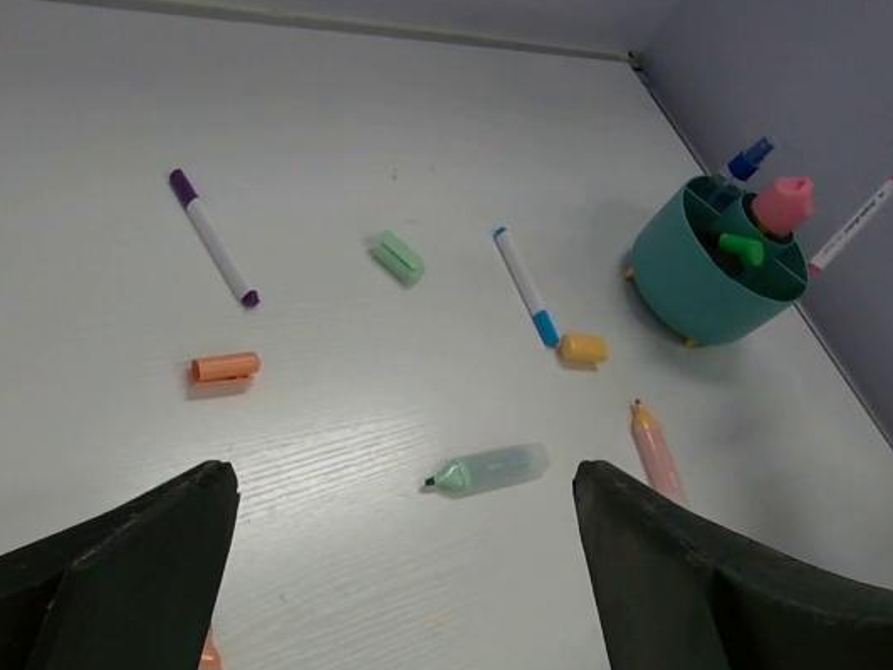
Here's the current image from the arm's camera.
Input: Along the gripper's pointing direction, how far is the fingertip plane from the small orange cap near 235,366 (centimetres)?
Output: 19.5
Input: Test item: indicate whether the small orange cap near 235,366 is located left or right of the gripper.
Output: left
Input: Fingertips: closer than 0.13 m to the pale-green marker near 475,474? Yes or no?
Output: No.
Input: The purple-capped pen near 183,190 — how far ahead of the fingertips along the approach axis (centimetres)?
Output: 33.6
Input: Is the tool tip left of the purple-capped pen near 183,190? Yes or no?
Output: No.
